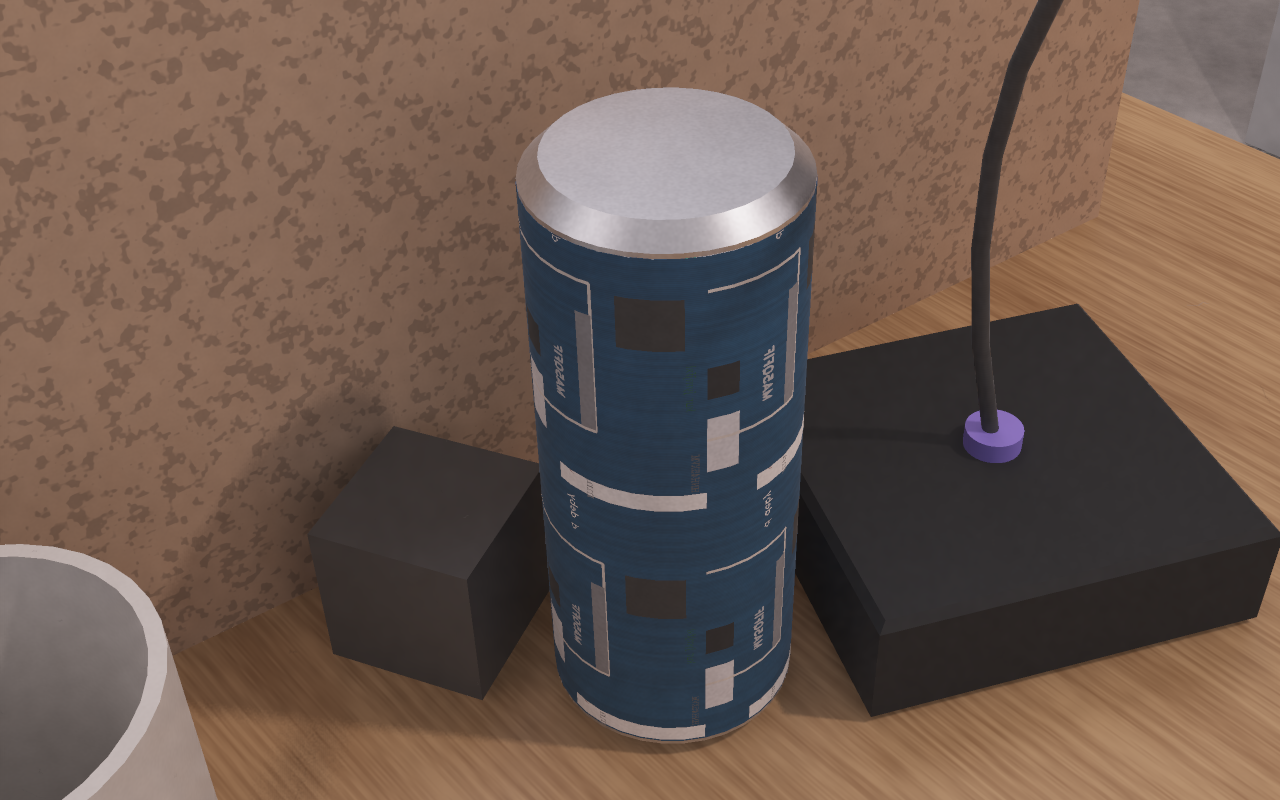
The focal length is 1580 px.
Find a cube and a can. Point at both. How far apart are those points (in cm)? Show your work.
Cube: at (433, 560), depth ≈ 33.3 cm
Can: at (669, 400), depth ≈ 27.7 cm
Difference across the image ≈ 5.9 cm
Depth difference = 33.3 - 27.7 = 5.6 cm
Straight-line distance = √(difference across the image² + depth difference²) = √(5.9² + 5.6²) = 8.1 cm
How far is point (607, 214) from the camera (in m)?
0.260
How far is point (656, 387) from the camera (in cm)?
27.5
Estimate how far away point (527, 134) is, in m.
0.347
